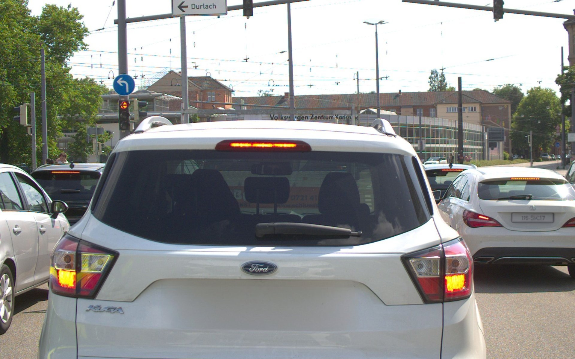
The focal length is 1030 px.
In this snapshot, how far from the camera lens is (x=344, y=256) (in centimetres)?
357

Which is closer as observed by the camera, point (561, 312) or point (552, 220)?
point (561, 312)

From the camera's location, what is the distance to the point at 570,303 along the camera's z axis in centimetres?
1110

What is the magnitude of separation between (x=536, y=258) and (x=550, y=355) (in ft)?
13.8

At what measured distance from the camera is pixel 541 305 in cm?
1097

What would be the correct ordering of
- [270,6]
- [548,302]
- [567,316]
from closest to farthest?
[567,316] < [548,302] < [270,6]

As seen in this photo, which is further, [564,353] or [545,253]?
[545,253]

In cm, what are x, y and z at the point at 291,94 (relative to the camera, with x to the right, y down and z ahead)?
(44, -572, 7244)

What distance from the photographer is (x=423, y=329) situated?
3.65 metres

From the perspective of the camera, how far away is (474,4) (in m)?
28.2

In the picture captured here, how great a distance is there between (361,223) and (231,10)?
2477cm

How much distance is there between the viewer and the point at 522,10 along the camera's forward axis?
28269mm

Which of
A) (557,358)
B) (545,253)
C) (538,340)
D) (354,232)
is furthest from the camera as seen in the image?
(545,253)

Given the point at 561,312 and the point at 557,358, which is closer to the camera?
the point at 557,358

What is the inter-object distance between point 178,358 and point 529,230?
9.29 meters

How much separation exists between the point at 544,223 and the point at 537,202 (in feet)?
0.87

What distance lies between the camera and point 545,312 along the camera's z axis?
1037 centimetres

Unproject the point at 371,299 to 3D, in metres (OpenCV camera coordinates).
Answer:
(0.30, 0.43, 3.58)

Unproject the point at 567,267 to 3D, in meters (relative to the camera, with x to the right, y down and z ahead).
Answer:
(3.54, 1.14, 12.87)

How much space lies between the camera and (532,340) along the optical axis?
8.77 meters

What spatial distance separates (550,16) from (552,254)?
1750 cm

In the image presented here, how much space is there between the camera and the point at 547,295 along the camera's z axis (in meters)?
11.7

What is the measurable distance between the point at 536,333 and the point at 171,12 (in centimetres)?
2009
